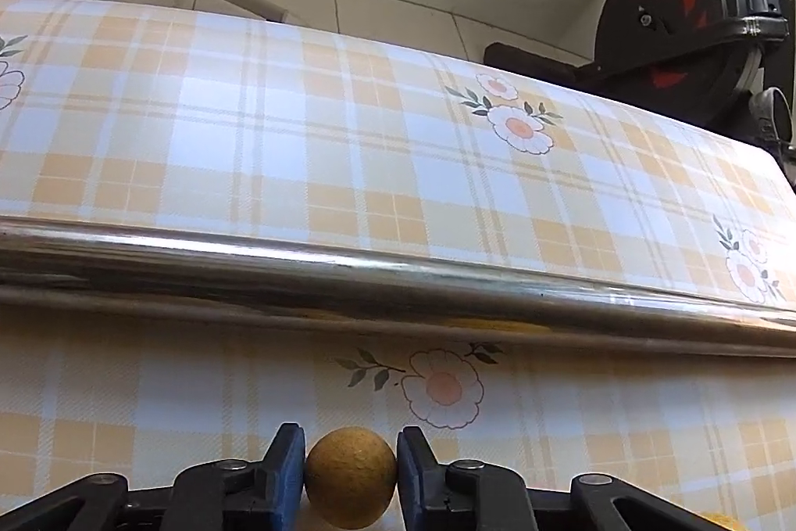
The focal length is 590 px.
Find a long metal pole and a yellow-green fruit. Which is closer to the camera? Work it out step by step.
Long metal pole: pixel (177, 274), depth ≈ 16.7 cm
Yellow-green fruit: pixel (351, 464), depth ≈ 13.5 cm
Compare the depths: 13.5 < 16.7
Closer: yellow-green fruit
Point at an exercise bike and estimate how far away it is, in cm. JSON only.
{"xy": [698, 30], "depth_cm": 85.4}
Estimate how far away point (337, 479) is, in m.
0.134
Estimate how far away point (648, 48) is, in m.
0.992
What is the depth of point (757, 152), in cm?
41.9
